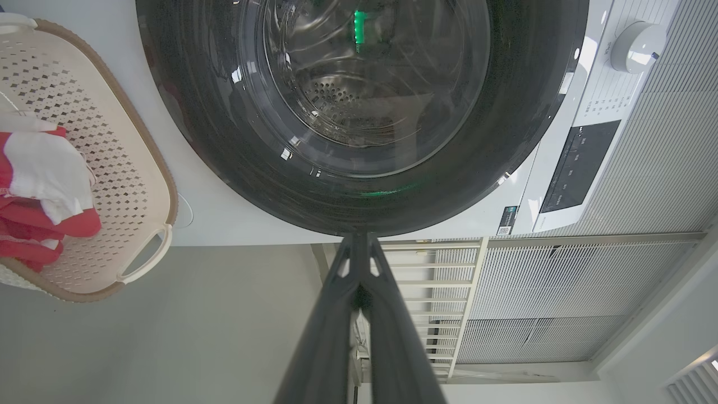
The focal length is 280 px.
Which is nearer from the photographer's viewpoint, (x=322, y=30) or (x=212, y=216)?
(x=322, y=30)

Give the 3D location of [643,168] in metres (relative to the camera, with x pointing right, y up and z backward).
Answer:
(1.446, 0.248, -1.333)

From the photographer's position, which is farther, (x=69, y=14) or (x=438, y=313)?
(x=438, y=313)

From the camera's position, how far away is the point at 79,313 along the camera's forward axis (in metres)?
0.42

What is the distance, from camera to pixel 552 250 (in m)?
1.71

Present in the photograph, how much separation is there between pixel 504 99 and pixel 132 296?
727 mm

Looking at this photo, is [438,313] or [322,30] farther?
[438,313]

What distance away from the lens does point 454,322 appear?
7.069ft

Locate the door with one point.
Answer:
(190, 139)

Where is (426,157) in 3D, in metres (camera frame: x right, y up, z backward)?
(0.101, 0.089, -0.419)

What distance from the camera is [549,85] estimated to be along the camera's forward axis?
298 millimetres

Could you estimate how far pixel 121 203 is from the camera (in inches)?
17.43

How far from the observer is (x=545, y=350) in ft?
7.47

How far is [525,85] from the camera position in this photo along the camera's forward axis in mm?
309

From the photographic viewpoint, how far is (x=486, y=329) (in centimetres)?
221.0

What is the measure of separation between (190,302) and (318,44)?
0.69 m

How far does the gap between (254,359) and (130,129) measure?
1.00m

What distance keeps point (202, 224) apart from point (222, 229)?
0.04 metres
